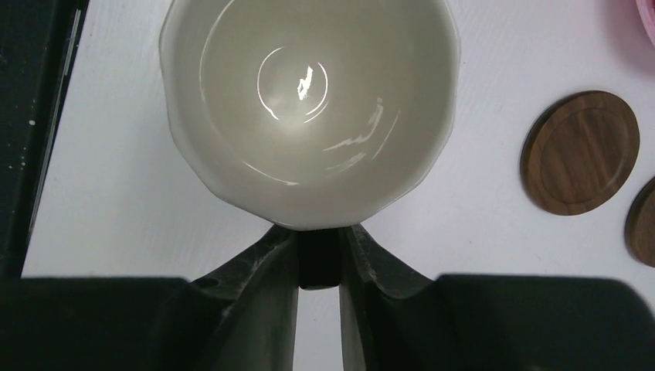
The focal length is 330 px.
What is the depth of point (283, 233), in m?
0.12
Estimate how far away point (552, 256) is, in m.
0.26
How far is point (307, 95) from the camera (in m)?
0.13
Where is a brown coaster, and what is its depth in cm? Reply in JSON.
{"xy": [581, 148], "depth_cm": 23.2}
